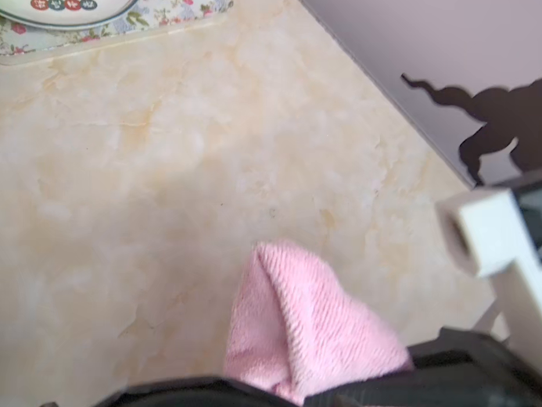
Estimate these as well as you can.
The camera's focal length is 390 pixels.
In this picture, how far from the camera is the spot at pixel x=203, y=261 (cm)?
33.3cm

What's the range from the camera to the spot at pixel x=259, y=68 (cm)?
48.1cm

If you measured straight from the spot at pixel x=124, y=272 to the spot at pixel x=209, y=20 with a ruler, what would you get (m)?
0.323m

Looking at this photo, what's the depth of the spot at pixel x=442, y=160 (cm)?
54.6cm

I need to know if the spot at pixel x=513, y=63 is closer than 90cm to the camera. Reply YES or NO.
YES

